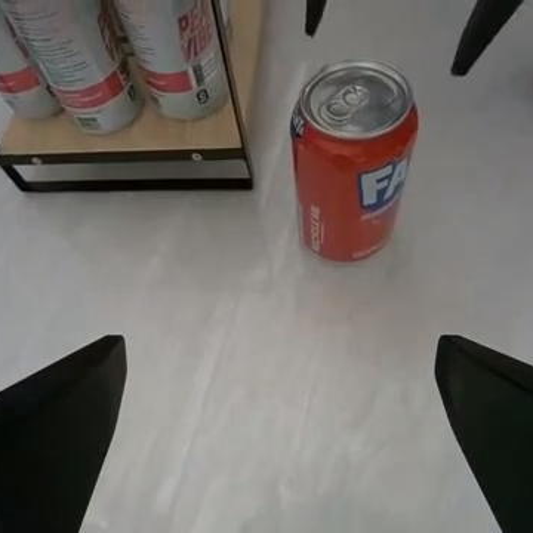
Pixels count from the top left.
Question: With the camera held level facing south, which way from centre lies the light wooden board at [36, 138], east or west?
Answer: east

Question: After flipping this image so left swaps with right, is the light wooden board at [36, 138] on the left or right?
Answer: right

